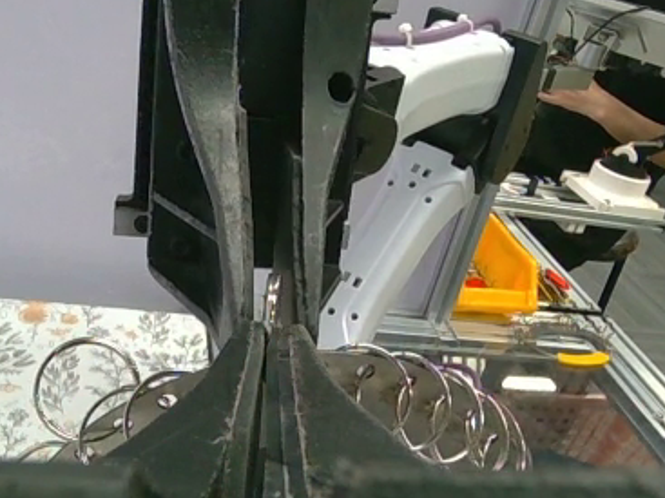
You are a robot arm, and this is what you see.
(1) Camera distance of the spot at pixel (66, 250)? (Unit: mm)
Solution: 797 millimeters
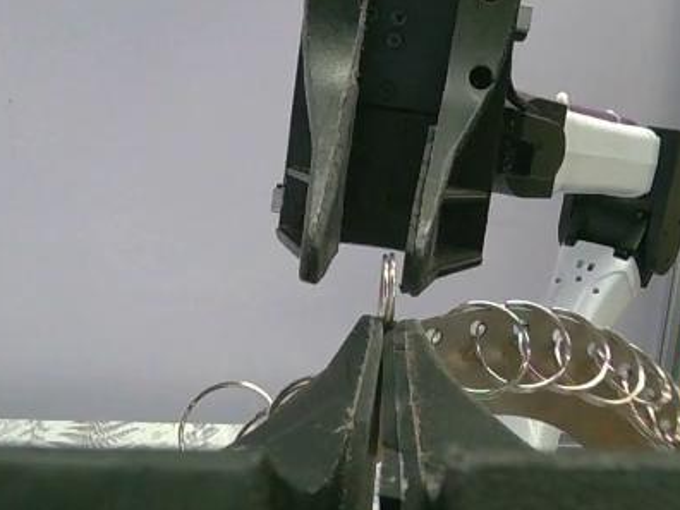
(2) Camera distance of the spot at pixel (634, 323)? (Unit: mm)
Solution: 784 millimeters
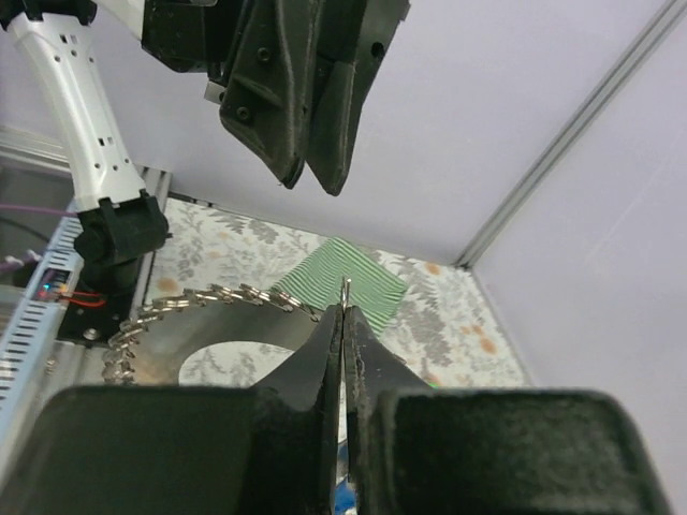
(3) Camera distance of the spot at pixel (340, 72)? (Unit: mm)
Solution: 197 millimeters
